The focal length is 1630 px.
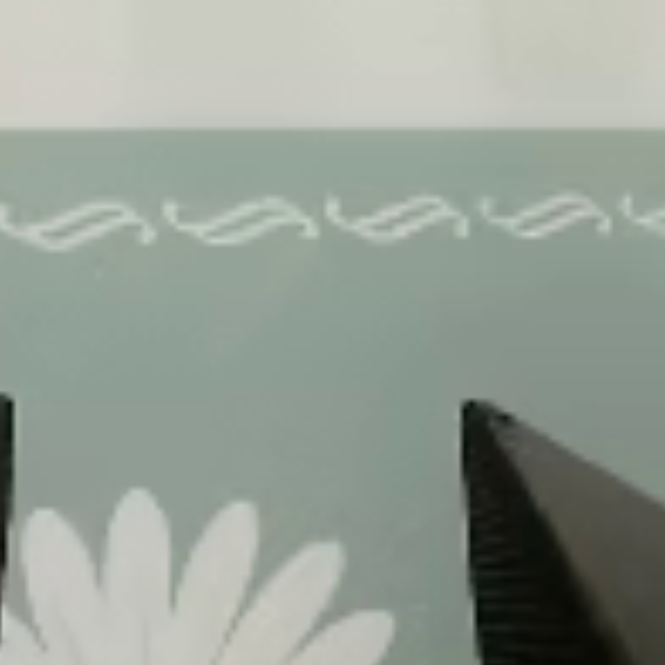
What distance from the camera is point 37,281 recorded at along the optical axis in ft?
1.043

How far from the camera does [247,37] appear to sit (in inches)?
12.96

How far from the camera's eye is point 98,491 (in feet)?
1.068

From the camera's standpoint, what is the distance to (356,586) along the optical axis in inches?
13.67

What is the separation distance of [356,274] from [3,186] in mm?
76

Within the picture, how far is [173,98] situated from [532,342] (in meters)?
0.096

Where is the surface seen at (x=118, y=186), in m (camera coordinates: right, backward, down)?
(-0.042, -0.322, -0.029)

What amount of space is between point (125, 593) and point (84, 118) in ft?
0.312

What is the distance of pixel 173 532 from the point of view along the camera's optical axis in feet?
1.089

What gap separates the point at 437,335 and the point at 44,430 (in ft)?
0.283

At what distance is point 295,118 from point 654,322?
9.7 centimetres

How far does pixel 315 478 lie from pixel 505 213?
0.070 meters

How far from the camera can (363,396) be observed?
0.345 meters

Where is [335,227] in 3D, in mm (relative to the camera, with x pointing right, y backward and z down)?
(1, -340, -22)

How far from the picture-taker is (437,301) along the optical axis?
13.77 inches

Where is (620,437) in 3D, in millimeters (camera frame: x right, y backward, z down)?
(64, -368, 23)

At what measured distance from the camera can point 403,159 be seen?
34.4 cm

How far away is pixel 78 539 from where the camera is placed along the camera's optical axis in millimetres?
325
